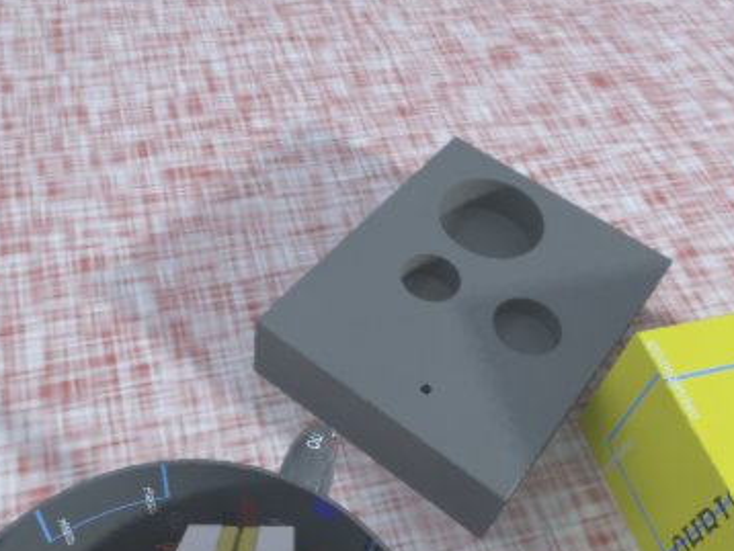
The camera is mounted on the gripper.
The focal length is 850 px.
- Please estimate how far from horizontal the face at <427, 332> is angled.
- Approximately 0 deg.
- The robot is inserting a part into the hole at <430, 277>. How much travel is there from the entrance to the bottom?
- Approximately 1.4 centimetres.
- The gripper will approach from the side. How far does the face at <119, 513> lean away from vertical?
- Approximately 0 deg.
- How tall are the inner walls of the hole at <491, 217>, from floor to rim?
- Approximately 1.9 centimetres.
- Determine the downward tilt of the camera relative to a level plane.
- Approximately 51 deg.
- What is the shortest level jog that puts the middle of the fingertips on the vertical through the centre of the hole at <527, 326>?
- Approximately 17.3 centimetres.
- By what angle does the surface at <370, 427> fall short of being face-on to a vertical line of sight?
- Approximately 90 deg.
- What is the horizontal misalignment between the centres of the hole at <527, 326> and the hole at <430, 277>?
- Approximately 4.2 centimetres.
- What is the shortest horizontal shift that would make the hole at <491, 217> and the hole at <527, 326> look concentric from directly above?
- Approximately 5.6 centimetres.
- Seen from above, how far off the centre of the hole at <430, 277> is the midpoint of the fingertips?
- Approximately 17.4 centimetres.
